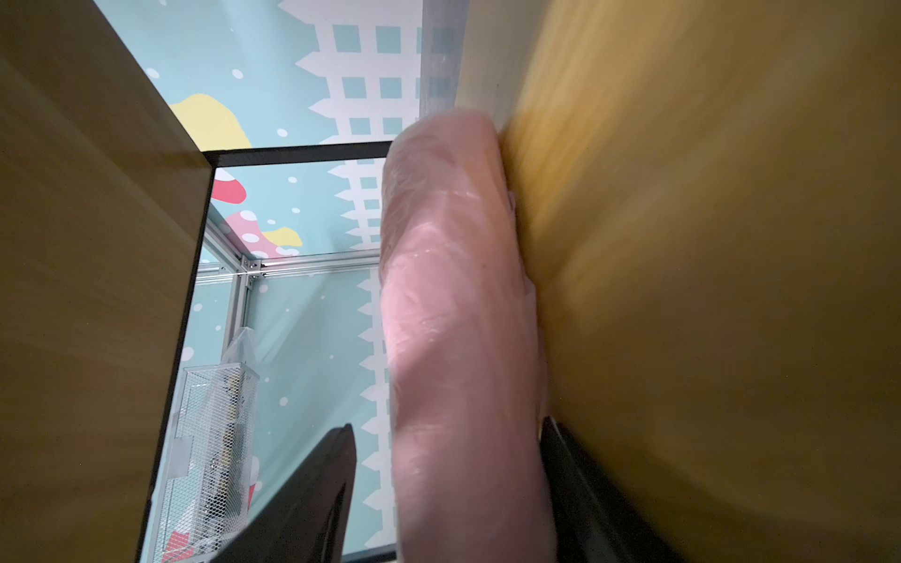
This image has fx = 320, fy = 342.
The approach depth from the fingertips to the labelled pink roll at column 458, row 292 is about 9 mm.
To be aimed dead at the labelled pink roll at column 458, row 292, I should move in my camera view up.
